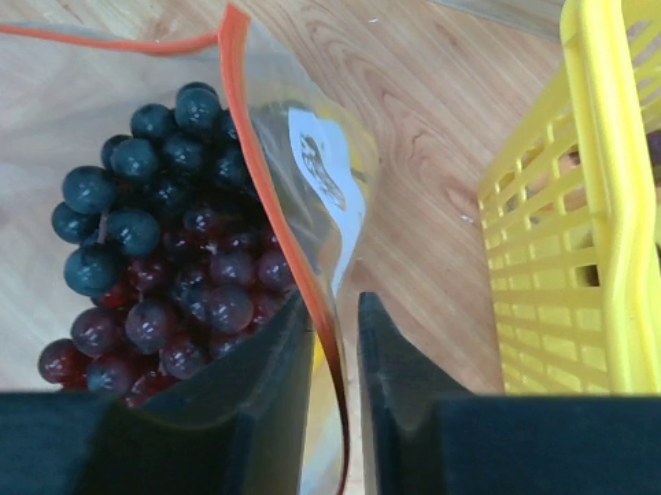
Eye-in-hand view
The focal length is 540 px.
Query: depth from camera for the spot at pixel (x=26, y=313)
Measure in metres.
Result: Roughly 0.374 metres.
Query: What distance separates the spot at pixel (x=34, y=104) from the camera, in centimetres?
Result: 38.4 centimetres from the camera.
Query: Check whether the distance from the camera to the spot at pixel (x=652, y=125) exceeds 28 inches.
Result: no
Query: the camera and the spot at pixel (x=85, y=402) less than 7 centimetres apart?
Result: yes
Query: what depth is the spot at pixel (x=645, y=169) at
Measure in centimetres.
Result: That's 14.5 centimetres.
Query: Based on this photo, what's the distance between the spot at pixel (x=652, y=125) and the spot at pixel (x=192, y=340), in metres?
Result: Best guess: 0.278 metres.
